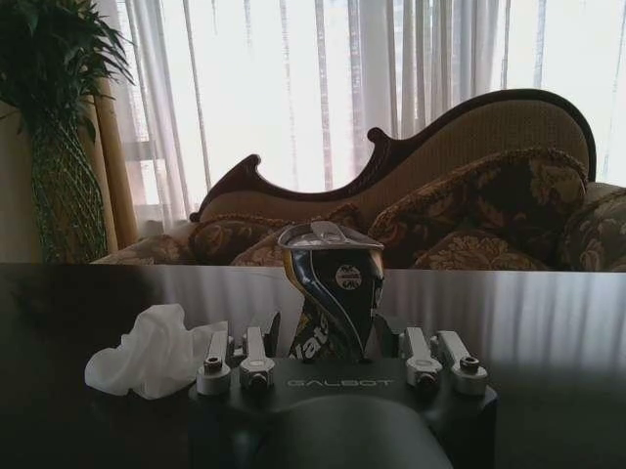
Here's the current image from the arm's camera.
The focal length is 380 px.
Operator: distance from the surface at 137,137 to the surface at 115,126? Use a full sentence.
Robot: The distance of the surface at 137,137 from the surface at 115,126 is about 0.14 meters.
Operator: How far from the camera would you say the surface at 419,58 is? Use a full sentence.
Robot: From the lens, the surface at 419,58 is about 2.00 meters away.
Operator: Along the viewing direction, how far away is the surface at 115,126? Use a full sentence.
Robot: In camera coordinates, the surface at 115,126 has a depth of 2.44 meters.
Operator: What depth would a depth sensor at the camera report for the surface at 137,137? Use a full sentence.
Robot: The range from the camera to the surface at 137,137 is 2.50 meters.
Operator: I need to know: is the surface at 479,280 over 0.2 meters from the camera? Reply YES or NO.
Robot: YES
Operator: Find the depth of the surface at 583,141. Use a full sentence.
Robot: From where the picture was taken, the surface at 583,141 is about 1.37 meters away.
